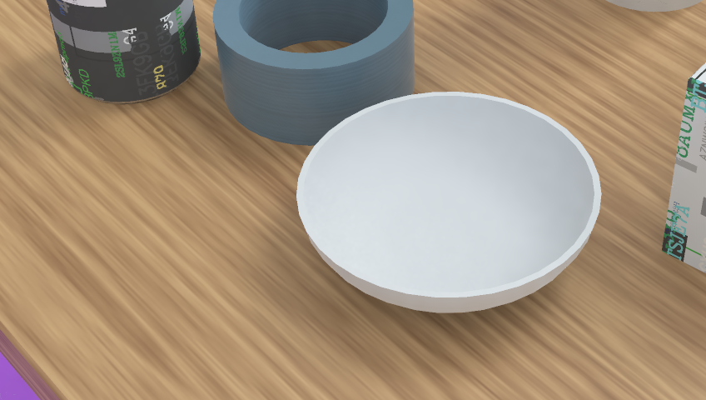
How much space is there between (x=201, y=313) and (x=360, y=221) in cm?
8.7

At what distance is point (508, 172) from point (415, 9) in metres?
0.157

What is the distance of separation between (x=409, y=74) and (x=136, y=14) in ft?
0.460

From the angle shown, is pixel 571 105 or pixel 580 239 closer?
pixel 580 239

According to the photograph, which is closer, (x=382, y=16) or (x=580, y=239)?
(x=580, y=239)

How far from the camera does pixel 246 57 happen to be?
0.651 meters

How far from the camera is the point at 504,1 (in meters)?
0.758

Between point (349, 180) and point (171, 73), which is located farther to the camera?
point (171, 73)

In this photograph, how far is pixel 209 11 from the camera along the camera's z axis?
765mm

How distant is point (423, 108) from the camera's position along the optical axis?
0.644 m

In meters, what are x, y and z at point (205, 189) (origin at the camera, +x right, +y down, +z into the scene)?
(-0.072, -0.005, 0.654)

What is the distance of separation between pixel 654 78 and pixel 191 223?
25.3 centimetres

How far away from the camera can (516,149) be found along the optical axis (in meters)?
0.637

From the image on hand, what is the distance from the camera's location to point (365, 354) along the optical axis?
57.3 centimetres

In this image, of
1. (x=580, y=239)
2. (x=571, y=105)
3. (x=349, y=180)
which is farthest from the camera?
(x=571, y=105)

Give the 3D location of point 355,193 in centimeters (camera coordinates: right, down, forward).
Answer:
(0.1, -0.3, 63.0)

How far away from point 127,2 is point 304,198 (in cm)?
14.6

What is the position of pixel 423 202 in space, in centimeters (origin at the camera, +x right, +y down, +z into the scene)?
(3.3, 0.1, 63.4)

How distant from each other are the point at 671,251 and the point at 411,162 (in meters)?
0.129

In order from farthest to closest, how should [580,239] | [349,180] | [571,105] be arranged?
1. [571,105]
2. [349,180]
3. [580,239]

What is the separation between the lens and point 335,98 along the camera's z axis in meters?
0.655

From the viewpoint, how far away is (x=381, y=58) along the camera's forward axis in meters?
0.654

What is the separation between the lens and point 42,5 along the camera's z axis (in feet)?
2.549
